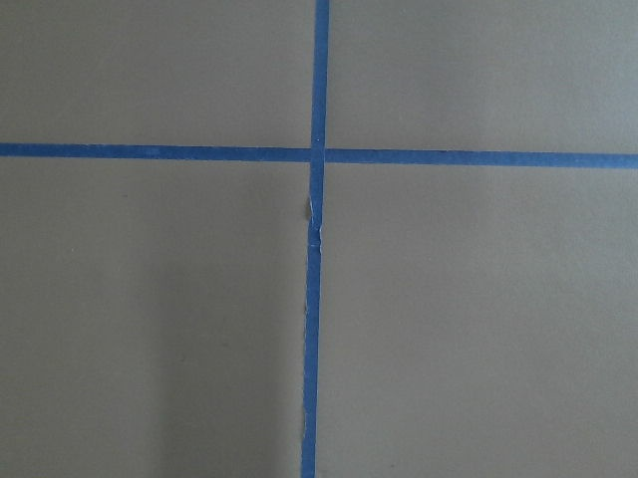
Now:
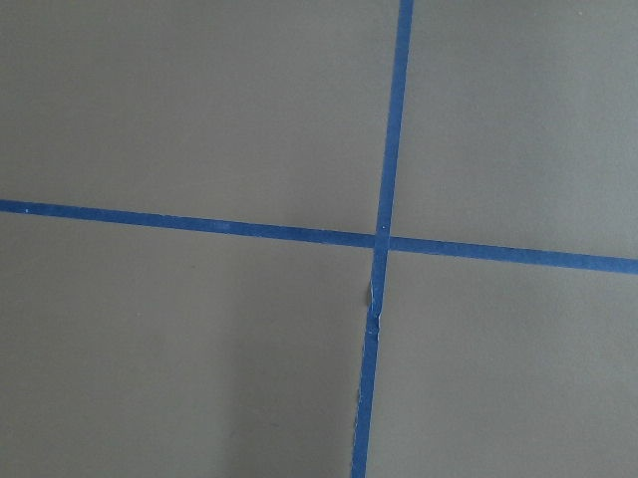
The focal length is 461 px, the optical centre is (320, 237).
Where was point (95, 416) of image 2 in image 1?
[39, 357]
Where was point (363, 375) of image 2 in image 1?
[308, 288]
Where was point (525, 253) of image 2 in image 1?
[457, 155]
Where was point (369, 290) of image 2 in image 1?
[308, 204]
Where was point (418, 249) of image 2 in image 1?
[353, 159]
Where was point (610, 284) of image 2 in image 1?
[537, 178]
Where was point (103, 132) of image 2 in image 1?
[10, 60]
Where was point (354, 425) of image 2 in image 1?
[303, 336]
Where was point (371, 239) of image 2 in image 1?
[306, 153]
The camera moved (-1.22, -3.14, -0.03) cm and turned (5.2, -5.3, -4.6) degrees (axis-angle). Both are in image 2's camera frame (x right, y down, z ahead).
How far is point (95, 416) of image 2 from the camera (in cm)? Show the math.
Match in image 1: (39, 357)
Lens distortion: small
Corrected for the turn = (39, 357) rotated by (-5.2, 5.3, 4.6) degrees = (78, 374)
Parallax in y = 374 − 416 = -42 px
Pixels from centre = 374 − 237 = 137 px
Depth = (focal length × move down − pixels from centre × move ahead) / parallax = (461 × (-3.14) − 137 × (-0.03)) / (-42) = (-1447.54 − (-4.11)) / (-42) = -1443.43 / (-42) = 34.4 cm
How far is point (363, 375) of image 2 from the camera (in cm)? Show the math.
Match in image 1: (308, 288)
Lens distortion: small
Corrected for the turn = (308, 288) rotated by (-5.2, 5.3, 4.6) degrees = (345, 332)
Parallax in y = 332 − 375 = -43 px
Pixels from centre = 332 − 237 = 95 px
Depth = (focal length × move down − pixels from centre × move ahead) / parallax = (461 × (-3.14) − 95 × (-0.03)) / (-43) = (-1447.54 − (-2.85)) / (-43) = -1444.69 / (-43) = 33.6 cm
